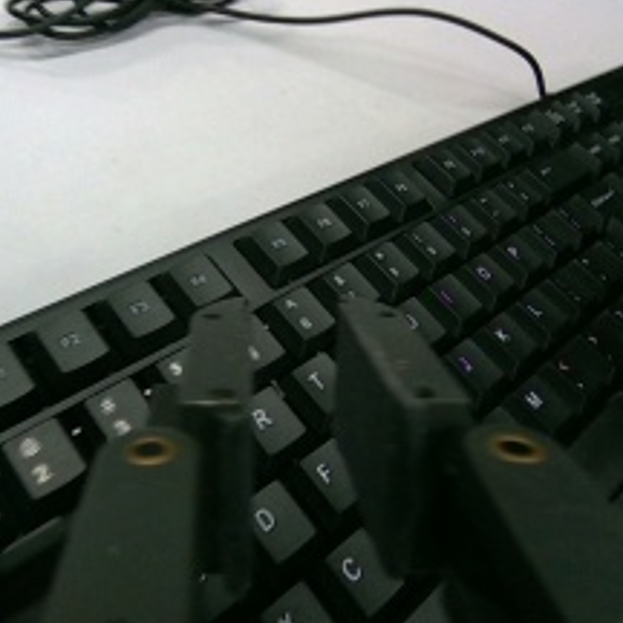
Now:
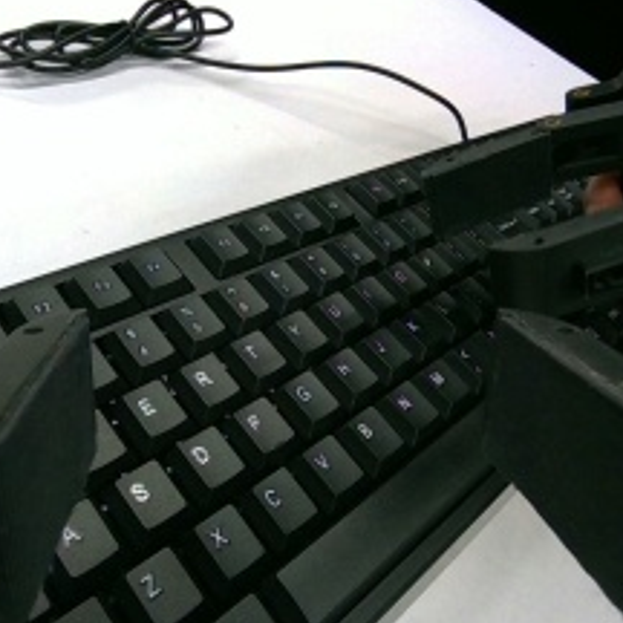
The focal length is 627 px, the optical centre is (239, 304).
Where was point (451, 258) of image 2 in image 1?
[540, 245]
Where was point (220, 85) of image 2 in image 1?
[262, 42]
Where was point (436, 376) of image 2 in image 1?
[533, 397]
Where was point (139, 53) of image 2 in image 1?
[170, 9]
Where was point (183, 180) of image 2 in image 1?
[225, 160]
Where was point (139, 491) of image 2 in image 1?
hidden
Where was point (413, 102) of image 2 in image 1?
[481, 51]
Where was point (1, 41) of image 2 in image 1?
[14, 5]
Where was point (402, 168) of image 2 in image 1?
[477, 136]
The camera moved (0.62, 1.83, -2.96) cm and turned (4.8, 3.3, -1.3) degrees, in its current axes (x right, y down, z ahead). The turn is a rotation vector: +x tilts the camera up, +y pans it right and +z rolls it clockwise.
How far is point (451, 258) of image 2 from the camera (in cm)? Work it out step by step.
In image 1: (540, 245)
Lens distortion: small
Without the rotation = (540, 245) rotated by (-4.8, -3.3, 1.3) degrees = (496, 305)
Disparity in y = 305 − 258 = 47 px
Pixels from centre = 305 − 304 = 1 px
Depth = (focal length × move down − pixels from centre × move ahead) / disparity = (627 × 1.83 − 1 × (-2.96)) / 47 = (1147.41 − (-2.96)) / 47 = 1150.37 / 47 = 24.5 cm
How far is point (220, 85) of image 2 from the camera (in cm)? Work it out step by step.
In image 1: (262, 42)
Lens distortion: small
Without the rotation = (262, 42) rotated by (-4.8, -3.3, 1.3) degrees = (231, 102)
Disparity in y = 102 − 85 = 17 px
Pixels from centre = 102 − 304 = -202 px
Depth = (focal length × move down − pixels from centre × move ahead) / disparity = (627 × 1.83 − (-202) × (-2.96)) / 17 = (1147.41 − 597.92) / 17 = 549.49 / 17 = 32.3 cm
